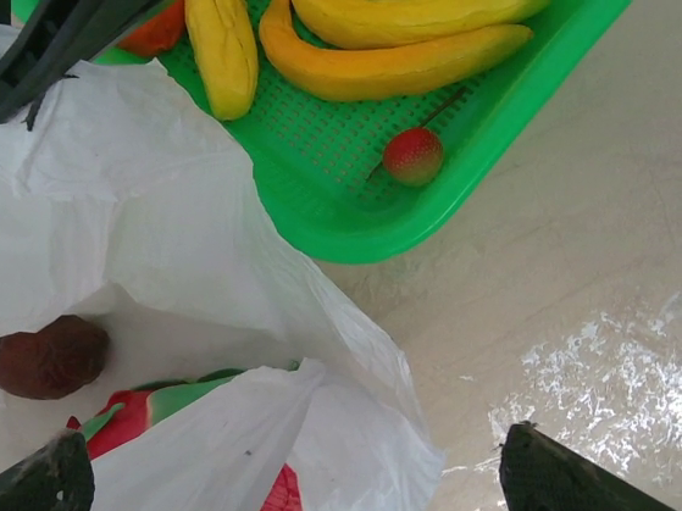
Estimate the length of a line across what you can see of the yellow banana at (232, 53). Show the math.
Physical size: about 4.3 cm
Edge pixels: (197, 63), (255, 47)
Apparent size = sqrt((255 - 197)^2 + (63 - 47)^2) = 60 px
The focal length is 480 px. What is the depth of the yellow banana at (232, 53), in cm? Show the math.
Distance = focal length * physical size / apparent size = 480 * 4.3 / 60 = 34.4 cm
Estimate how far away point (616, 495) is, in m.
0.06
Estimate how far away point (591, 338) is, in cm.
29.8
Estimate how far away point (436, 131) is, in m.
0.32
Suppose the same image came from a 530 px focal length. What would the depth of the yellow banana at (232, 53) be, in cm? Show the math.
Distance = focal length * physical size / apparent size = 530 * 4.3 / 60 = 38.0 cm
